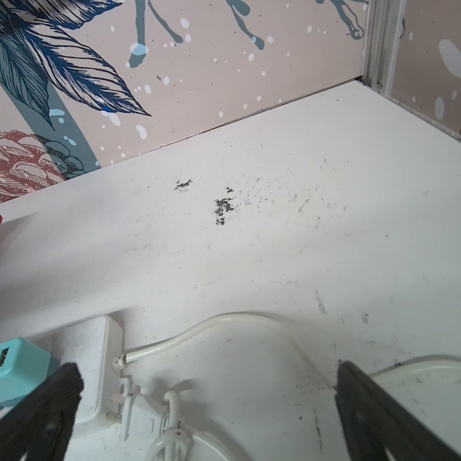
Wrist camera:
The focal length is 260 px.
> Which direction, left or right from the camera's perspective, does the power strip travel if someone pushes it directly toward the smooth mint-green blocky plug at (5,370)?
Left
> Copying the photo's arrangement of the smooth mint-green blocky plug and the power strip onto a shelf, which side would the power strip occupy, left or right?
Right
